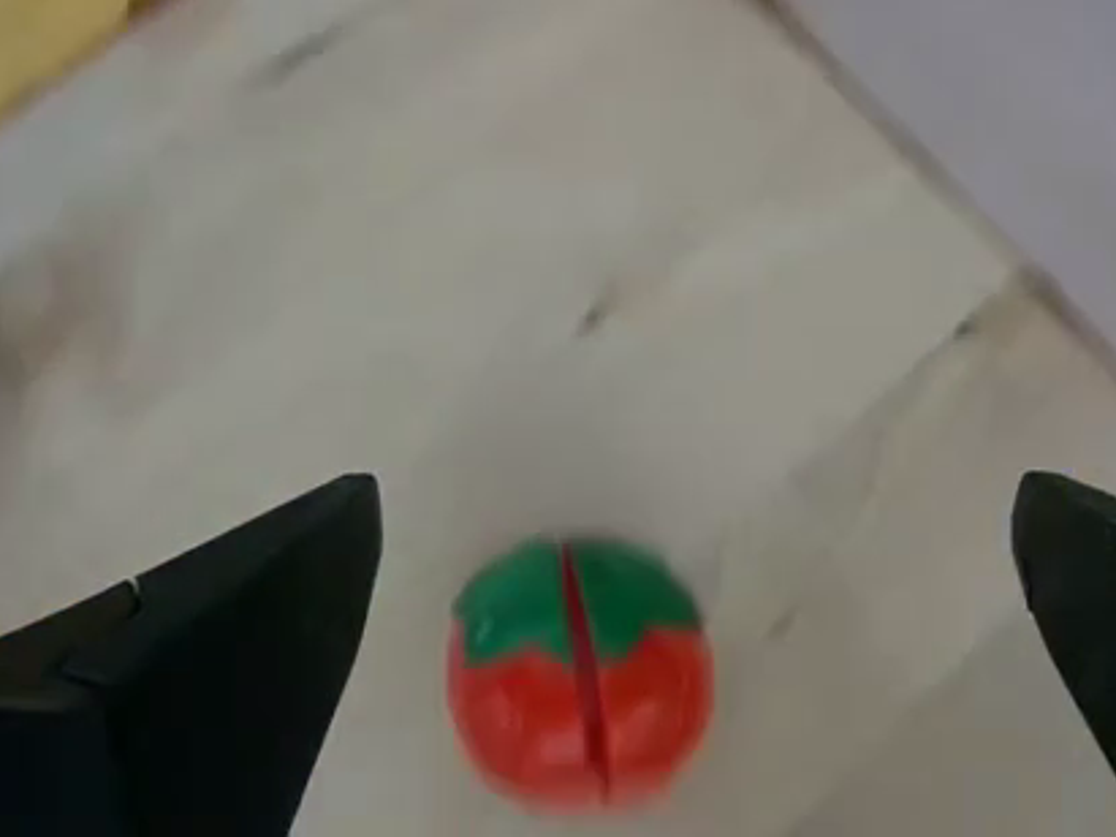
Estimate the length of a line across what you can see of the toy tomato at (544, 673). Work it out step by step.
Physical size: about 4.0 cm
Edge pixels: (449, 673), (710, 673)
Apparent size = 710 - 449 = 261 px
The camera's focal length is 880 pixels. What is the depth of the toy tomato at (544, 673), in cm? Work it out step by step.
Distance from the camera = focal length * physical size / apparent size = 880 * 4.0 / 261 = 13.5 cm
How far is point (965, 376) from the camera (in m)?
0.167
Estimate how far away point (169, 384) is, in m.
0.154
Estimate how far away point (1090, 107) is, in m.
0.187
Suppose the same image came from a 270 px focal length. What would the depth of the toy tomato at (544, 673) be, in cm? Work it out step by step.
Distance from the camera = focal length * physical size / apparent size = 270 * 4.0 / 261 = 4.1 cm
